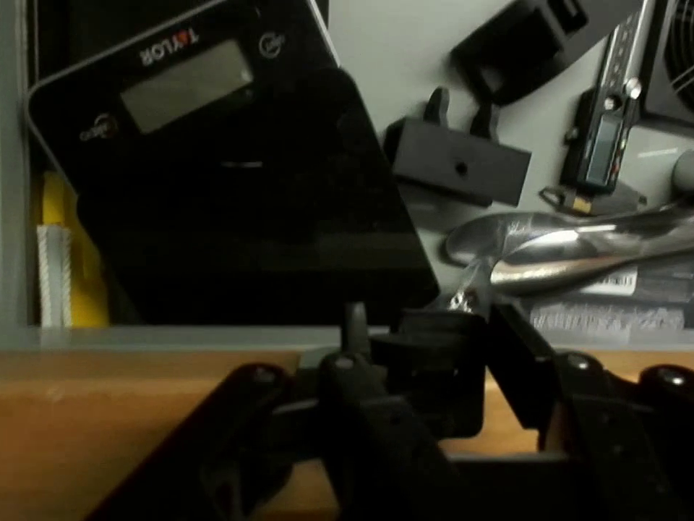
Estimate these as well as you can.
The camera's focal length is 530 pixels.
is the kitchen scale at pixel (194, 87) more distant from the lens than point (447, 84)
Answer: No
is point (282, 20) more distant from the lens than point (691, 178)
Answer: No
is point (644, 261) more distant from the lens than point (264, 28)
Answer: Yes
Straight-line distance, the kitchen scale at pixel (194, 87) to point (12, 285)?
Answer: 0.126 m
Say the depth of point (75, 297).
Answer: 0.276 m
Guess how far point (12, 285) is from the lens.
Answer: 0.243 m
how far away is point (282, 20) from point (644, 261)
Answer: 0.244 m
